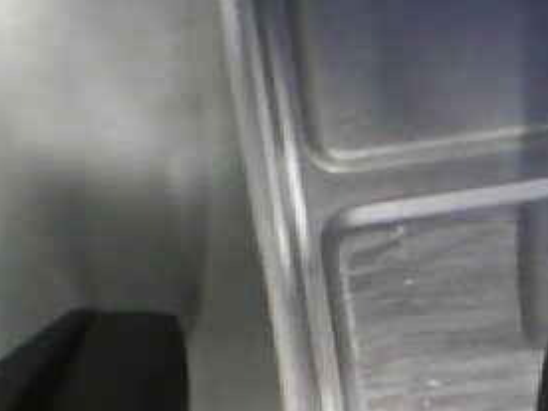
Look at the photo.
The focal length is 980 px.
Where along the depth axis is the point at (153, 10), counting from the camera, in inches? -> Depth: 5.0 inches.
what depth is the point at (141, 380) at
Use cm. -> Depth: 10.8 centimetres.
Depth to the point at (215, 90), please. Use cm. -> 12.8 centimetres, roughly.
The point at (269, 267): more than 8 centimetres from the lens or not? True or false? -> true
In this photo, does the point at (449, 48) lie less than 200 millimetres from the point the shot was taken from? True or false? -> true
